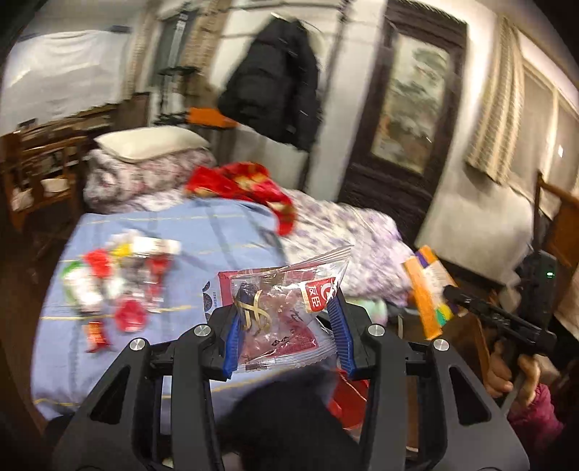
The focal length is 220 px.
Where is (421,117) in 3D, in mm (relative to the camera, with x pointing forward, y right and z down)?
(1028, 778, -676)

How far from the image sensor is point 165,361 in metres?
0.06

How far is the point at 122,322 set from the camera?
22.9cm

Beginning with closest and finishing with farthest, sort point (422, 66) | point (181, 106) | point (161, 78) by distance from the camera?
point (422, 66) → point (161, 78) → point (181, 106)

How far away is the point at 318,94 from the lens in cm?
108.5

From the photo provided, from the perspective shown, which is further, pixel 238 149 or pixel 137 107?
pixel 137 107

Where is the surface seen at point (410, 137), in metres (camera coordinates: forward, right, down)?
(1.095, 0.715, -0.561)

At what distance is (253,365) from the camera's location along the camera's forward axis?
0.318 feet

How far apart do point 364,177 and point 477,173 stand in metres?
0.92

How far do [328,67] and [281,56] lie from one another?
0.44 meters

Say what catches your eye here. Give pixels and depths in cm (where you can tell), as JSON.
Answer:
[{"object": "dark door", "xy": [409, 105], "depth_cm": 102.9}, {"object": "red blanket", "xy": [246, 184]}, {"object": "black coat", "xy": [275, 79], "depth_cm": 81.4}, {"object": "clear snack wrapper", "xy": [286, 308]}, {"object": "white pillow", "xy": [152, 143], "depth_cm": 99.9}, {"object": "blue sheet", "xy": [203, 232], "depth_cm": 50.6}]

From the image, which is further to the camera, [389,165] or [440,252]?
[440,252]

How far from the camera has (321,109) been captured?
1200 mm

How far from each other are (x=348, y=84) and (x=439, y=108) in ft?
2.12

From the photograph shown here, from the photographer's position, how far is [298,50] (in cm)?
84.4

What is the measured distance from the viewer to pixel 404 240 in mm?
1287

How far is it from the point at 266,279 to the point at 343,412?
74.6 centimetres

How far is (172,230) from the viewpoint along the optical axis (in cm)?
48.0
